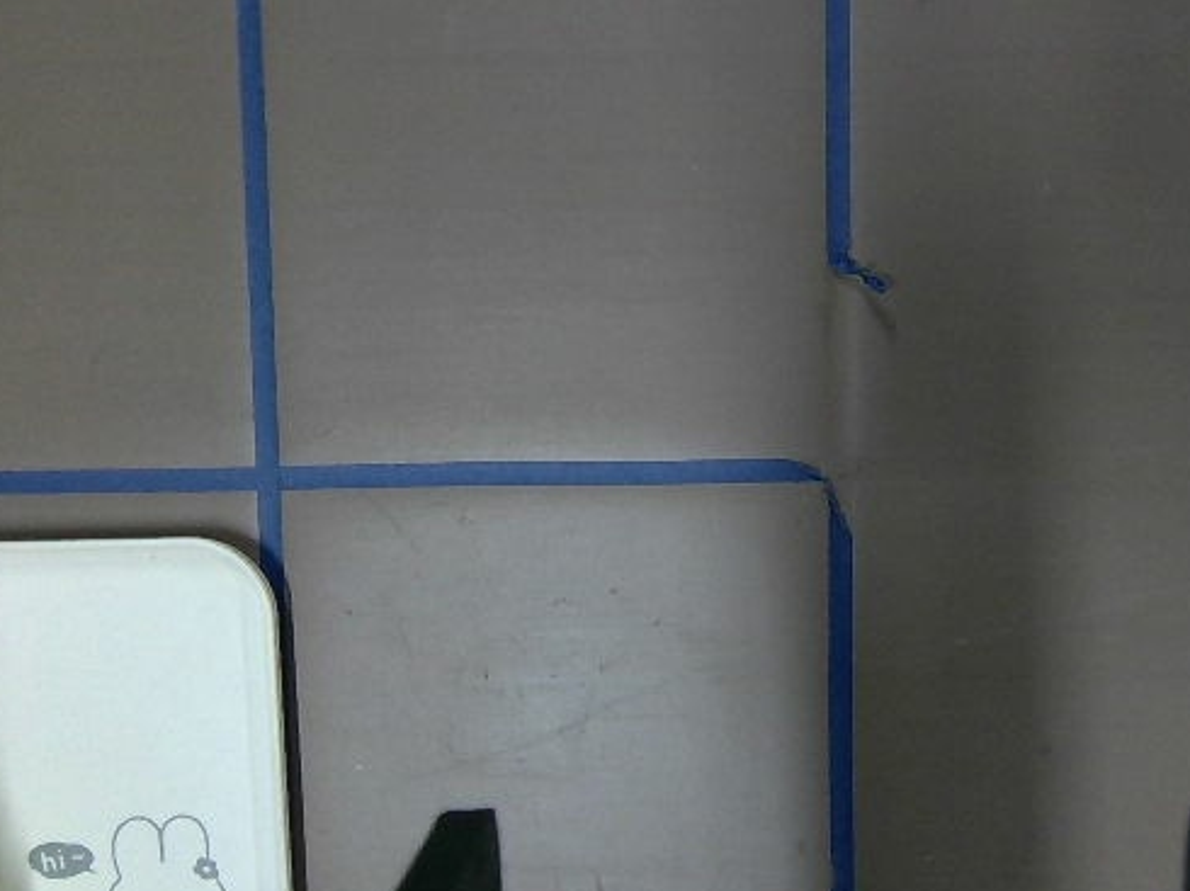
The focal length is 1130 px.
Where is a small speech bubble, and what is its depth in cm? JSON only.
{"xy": [57, 860], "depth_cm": 48.3}
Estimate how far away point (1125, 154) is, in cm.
46.3
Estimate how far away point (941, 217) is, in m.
0.465
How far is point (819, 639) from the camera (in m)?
0.478
